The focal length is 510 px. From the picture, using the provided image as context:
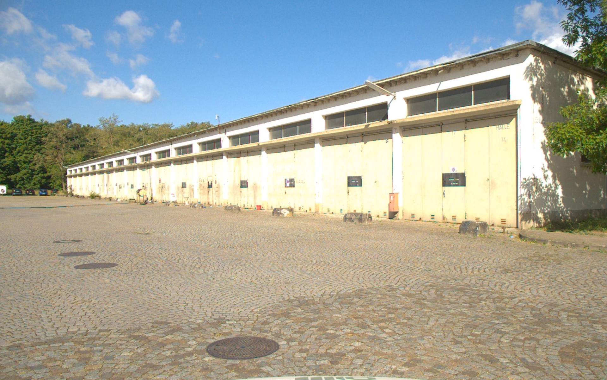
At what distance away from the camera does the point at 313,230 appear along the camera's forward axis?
17.4 meters

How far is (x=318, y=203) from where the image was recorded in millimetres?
26378

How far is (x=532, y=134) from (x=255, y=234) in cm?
937

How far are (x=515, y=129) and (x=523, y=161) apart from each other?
3.55ft

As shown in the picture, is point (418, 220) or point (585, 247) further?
point (418, 220)

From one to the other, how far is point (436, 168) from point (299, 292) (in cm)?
1333

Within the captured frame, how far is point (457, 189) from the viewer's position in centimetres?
1883

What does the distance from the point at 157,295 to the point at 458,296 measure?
172 inches

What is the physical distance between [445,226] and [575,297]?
10658mm

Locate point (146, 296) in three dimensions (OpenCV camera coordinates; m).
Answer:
(-2.37, 1.52, 7.45)

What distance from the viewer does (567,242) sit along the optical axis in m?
13.1

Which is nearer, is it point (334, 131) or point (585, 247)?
point (585, 247)

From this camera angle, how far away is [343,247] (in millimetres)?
13063

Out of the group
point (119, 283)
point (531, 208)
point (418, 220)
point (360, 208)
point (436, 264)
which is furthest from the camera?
point (360, 208)

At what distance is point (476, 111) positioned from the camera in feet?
58.6

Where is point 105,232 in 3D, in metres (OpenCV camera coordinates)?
(-7.46, 1.58, 18.72)

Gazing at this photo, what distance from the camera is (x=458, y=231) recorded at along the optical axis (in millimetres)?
16401

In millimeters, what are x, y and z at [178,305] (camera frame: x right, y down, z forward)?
(-1739, 1515, 6842)

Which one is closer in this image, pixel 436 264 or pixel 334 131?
pixel 436 264

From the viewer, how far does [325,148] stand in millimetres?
26051

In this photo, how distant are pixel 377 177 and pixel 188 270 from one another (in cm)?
1382

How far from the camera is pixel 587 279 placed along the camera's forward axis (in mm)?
8570

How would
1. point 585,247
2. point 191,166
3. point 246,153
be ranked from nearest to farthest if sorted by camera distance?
point 585,247
point 246,153
point 191,166
